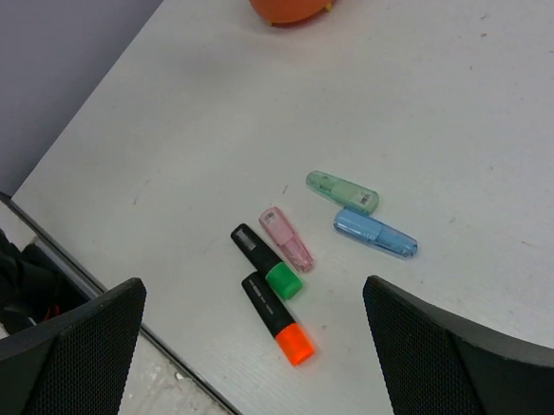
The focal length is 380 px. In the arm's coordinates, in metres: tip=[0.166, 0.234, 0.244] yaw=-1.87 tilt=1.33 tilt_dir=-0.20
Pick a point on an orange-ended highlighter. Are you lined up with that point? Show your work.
Orange-ended highlighter: pixel (282, 327)
Where the gripper would land if lowered vertically: (355, 351)
Offset right in the picture ≈ -0.064 m
Offset up in the picture ≈ 0.024 m
Picture right, in the arm's axes = (cos(yaw), sin(yaw)) = (cos(-1.87), sin(-1.87)) = (-0.295, -0.956)
Picture up, in the arm's axes = (-sin(yaw), cos(yaw)) = (0.956, -0.295)
Move = offset right * picture right + offset up * picture up = -0.064 * (-0.295, -0.956) + 0.024 * (0.956, -0.295) = (0.042, 0.054) m
New position = tip + move = (0.166, 0.234) + (0.042, 0.054) = (0.208, 0.288) m
Distance to move = sqrt(0.042^2 + 0.054^2) = 0.068 m
Lined up (within 0.02 m)? 0.068 >= 0.02, so no
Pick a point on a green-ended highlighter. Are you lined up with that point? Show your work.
Green-ended highlighter: pixel (346, 194)
Where the gripper would land if lowered vertically: (355, 351)
Offset right in the picture ≈ 0.010 m (measured parallel to the ground, though from here the point appears left of the landing spot)
Offset up in the picture ≈ 0.157 m
Picture right, in the arm's axes = (cos(yaw), sin(yaw)) = (cos(-1.87), sin(-1.87)) = (-0.295, -0.956)
Picture up, in the arm's axes = (-sin(yaw), cos(yaw)) = (0.956, -0.295)
Move = offset right * picture right + offset up * picture up = 0.010 * (-0.295, -0.956) + 0.157 * (0.956, -0.295) = (0.147, -0.056) m
New position = tip + move = (0.166, 0.234) + (0.147, -0.056) = (0.313, 0.178) m
Distance to move = sqrt(0.147^2 + (-0.056)^2) = 0.157 m
Lined up (within 0.02 m)? 0.157 >= 0.02, so no
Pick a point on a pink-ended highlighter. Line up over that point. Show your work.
Pink-ended highlighter: pixel (272, 218)
Where the gripper would land if lowered vertically: (355, 351)
Offset right in the picture ≈ -0.074 m
Offset up in the picture ≈ 0.144 m
Picture right, in the arm's axes = (cos(yaw), sin(yaw)) = (cos(-1.87), sin(-1.87)) = (-0.295, -0.956)
Picture up, in the arm's axes = (-sin(yaw), cos(yaw)) = (0.956, -0.295)
Move = offset right * picture right + offset up * picture up = -0.074 * (-0.295, -0.956) + 0.144 * (0.956, -0.295) = (0.159, 0.028) m
New position = tip + move = (0.166, 0.234) + (0.159, 0.028) = (0.325, 0.262) m
Distance to move = sqrt(0.159^2 + 0.028^2) = 0.161 m
Lined up before moving (within 0.02 m)? 0.161 >= 0.02, so no
